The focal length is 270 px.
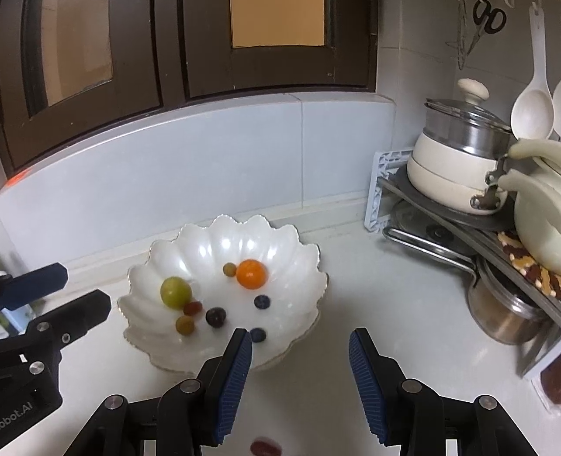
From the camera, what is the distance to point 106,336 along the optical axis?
1.089ft

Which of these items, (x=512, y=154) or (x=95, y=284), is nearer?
(x=512, y=154)

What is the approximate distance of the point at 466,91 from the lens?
10.85 inches

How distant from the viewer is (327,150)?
1.482ft

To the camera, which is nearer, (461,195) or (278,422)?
(278,422)

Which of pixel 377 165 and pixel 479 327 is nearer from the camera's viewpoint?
pixel 479 327

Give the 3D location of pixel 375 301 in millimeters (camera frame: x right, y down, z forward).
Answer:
(139, 105, 366)

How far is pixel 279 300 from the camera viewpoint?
0.362 metres

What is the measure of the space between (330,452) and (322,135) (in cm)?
45.0

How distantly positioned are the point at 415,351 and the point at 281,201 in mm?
329

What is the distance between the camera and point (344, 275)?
0.415 m

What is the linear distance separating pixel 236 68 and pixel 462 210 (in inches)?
16.03

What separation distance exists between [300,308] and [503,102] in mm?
428

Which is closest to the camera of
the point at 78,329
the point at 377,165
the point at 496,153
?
the point at 78,329

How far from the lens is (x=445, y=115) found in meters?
0.292

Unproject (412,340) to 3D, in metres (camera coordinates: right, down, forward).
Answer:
(0.175, 0.146, 0.305)

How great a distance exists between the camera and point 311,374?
282 mm

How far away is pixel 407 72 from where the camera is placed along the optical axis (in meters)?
0.398

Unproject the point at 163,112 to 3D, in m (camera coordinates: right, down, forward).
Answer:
(-0.195, -0.197, 0.391)

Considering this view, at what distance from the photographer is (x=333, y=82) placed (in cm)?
44.7

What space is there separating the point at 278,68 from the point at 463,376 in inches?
21.45

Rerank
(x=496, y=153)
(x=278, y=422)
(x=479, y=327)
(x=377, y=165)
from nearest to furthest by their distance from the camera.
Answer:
(x=278, y=422), (x=496, y=153), (x=479, y=327), (x=377, y=165)

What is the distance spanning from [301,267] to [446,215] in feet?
0.708
